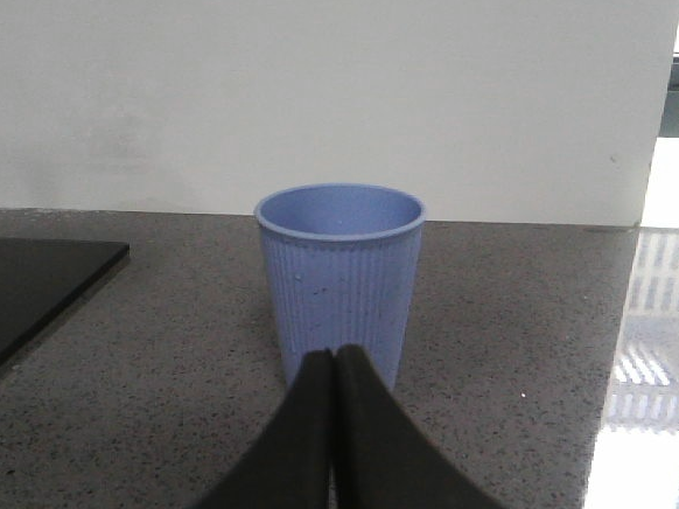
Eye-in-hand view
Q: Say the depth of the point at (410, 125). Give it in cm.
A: Roughly 52.7 centimetres from the viewpoint.
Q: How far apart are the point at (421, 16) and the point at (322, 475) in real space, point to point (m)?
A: I get 0.483 metres.
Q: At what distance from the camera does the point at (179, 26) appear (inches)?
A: That's 20.4 inches.
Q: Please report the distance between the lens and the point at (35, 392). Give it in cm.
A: Roughly 31.3 centimetres.
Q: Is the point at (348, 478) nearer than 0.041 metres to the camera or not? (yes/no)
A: no
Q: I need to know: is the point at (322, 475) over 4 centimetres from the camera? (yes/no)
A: yes
